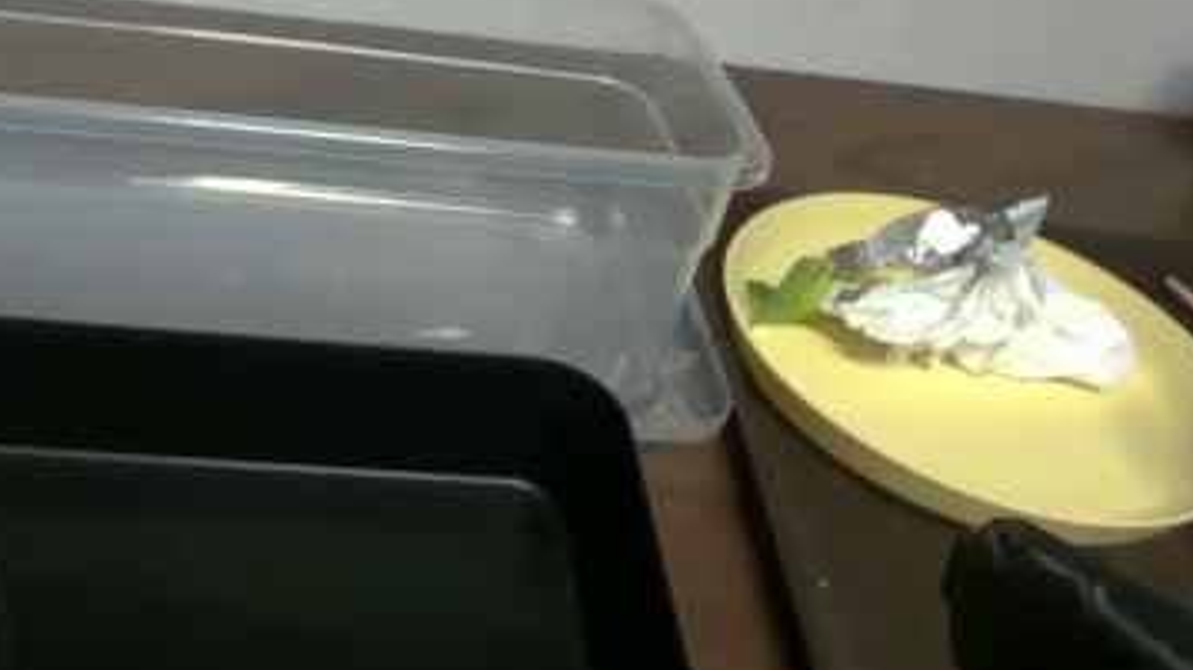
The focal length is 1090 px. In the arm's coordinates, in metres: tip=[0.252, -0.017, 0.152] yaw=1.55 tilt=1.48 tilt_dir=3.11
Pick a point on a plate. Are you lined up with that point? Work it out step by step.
Plate: pixel (1121, 461)
Going straight down, the gripper lands: below the image
Error right in the image ~ 0.257 m
Error up in the image ~ 0.210 m
Image right, in the arm's axes = (cos(yaw), sin(yaw)) = (cos(1.55), sin(1.55)) = (0.021, 1.000)
Image up, in the arm's axes = (-sin(yaw), cos(yaw)) = (-1.000, 0.021)
Move = error right * image right + error up * image up = 0.257 * (0.021, 1.000) + 0.210 * (-1.000, 0.021) = (-0.205, 0.261) m
Goal = tip + move = (0.252, -0.017) + (-0.205, 0.261) = (0.047, 0.244) m
Distance to move = sqrt((-0.205)**2 + 0.261**2) = 0.332 m
Lined up (within 0.02 m)? 0.332 >= 0.02, so no
